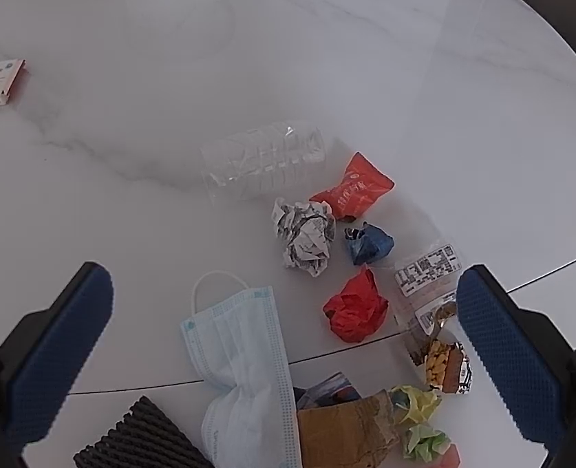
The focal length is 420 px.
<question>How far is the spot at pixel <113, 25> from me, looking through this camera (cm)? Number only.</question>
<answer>57.3</answer>
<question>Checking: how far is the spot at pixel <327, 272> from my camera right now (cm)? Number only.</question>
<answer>40.9</answer>
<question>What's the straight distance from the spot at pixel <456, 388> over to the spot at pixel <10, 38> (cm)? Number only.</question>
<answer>81.3</answer>
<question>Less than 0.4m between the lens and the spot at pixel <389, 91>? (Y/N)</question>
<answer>N</answer>
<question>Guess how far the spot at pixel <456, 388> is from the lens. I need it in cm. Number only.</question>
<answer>33.9</answer>
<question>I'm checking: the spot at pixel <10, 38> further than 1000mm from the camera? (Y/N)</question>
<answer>N</answer>
